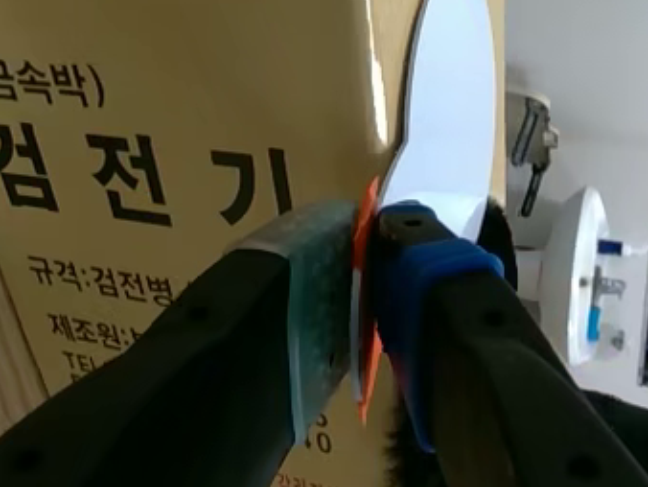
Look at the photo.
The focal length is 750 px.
Q: Is point <518, 209> set back farther from the camera than point <367, 466>?
A. Yes
B. No
A: A
Q: Give the depth of the white paddle at <445, 91> relative to the camera.
A. 154 millimetres
B. 107 millimetres
A: A
Q: Depth to the box at <123, 43>, please.
A. 136 millimetres
B. 647 millimetres
C. 297 millimetres
A: A
Q: How far back from the lens is point <257, 106>?
A. 131 millimetres
B. 82 millimetres
A: A
Q: Point <599, 461> — depth?
A. 243 millimetres
B. 469 millimetres
C. 65 millimetres
D. 126 millimetres
A: C
Q: From the camera, how far is point <393, 10>?
A. 233 millimetres
B. 126 millimetres
A: B
Q: For this image, determine the depth of point <560, 430>.
A. 69 millimetres
B. 128 millimetres
A: A
